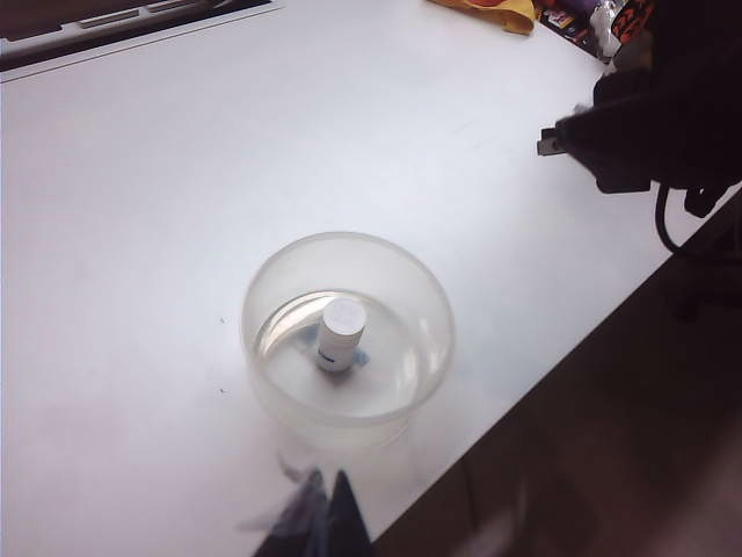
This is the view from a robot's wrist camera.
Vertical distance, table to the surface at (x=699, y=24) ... 30 centimeters
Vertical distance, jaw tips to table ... 30 centimeters
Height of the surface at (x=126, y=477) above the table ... 0 centimeters
